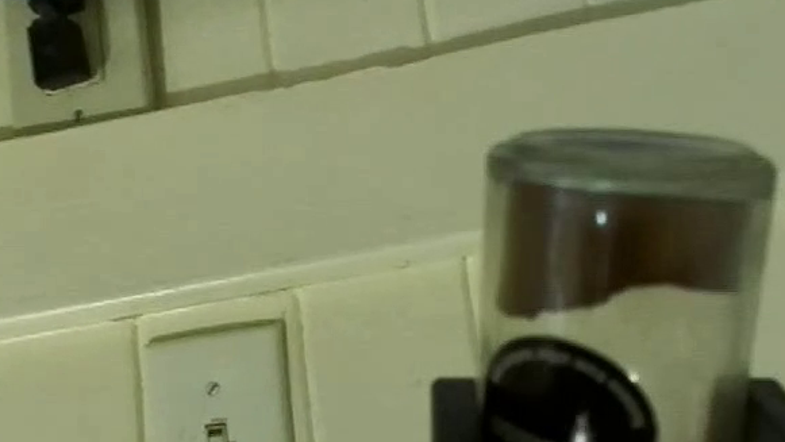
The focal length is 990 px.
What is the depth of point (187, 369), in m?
0.476
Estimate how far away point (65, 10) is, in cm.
51.6
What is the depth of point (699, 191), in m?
0.131
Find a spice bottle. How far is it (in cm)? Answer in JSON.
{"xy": [630, 342], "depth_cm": 13.6}
